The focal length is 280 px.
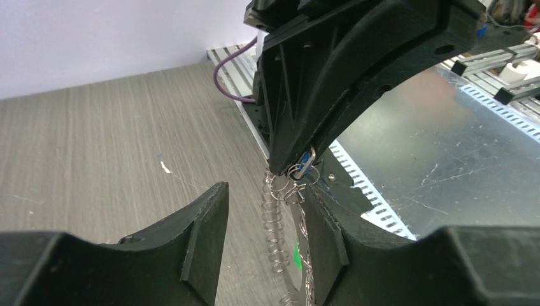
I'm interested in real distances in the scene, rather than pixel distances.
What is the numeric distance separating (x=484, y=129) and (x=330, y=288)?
57.9 cm

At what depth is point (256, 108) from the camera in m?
0.517

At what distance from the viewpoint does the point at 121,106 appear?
51.9 centimetres

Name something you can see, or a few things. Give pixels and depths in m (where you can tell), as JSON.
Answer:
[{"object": "keyring", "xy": [272, 223]}, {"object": "blue key", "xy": [304, 160], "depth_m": 0.164}]

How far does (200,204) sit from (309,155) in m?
0.077

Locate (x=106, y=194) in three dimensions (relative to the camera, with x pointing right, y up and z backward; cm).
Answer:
(-23.3, -5.6, -39.0)

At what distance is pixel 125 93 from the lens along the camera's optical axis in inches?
21.53

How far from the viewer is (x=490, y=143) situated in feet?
1.590

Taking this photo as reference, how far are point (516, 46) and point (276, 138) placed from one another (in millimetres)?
830

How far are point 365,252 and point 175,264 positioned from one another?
0.043 metres

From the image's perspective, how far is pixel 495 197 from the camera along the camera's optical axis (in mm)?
405

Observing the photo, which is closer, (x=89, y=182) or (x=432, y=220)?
(x=432, y=220)

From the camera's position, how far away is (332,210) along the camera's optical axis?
0.323ft

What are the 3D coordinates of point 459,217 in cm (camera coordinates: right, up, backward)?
(26.5, -8.8, -38.0)

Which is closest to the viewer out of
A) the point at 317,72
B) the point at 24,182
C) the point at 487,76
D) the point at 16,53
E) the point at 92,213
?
the point at 317,72

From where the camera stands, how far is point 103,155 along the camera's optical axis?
0.436 meters

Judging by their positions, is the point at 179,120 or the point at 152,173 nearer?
the point at 152,173

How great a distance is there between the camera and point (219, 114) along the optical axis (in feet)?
1.686
